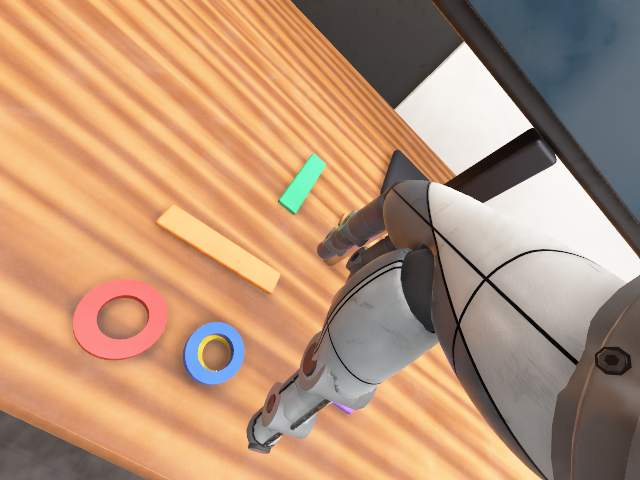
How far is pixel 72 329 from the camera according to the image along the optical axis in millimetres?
227

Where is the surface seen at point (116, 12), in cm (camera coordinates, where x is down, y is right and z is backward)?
(-29.5, -26.4, -39.0)

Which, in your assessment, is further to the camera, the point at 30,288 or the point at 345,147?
the point at 345,147

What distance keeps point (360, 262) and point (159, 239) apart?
21.6 centimetres

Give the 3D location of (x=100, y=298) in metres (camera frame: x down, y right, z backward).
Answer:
(0.046, -0.174, -0.239)

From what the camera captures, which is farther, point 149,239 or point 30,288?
point 149,239

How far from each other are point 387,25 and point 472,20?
4.953 feet

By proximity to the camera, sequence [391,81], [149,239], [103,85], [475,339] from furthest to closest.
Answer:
1. [391,81]
2. [103,85]
3. [149,239]
4. [475,339]

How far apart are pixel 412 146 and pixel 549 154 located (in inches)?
13.49

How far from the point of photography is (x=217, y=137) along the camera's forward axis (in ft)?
1.307

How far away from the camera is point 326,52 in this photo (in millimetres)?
729

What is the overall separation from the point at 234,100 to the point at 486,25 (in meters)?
0.369

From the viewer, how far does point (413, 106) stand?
5.911 feet

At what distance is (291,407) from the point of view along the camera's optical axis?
0.395 feet

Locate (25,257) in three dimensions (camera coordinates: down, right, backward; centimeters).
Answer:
(1.3, -22.4, -22.9)

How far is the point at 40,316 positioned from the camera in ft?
0.720

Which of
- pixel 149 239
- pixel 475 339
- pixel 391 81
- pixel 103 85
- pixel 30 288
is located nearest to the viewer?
pixel 475 339

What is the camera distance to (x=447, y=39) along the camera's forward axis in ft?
5.264

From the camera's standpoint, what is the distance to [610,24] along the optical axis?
1.230ft

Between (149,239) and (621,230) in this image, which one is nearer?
(149,239)

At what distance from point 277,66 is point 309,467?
61.5 centimetres

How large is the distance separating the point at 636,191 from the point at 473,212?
0.621m

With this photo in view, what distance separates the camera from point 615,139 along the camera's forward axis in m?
0.451
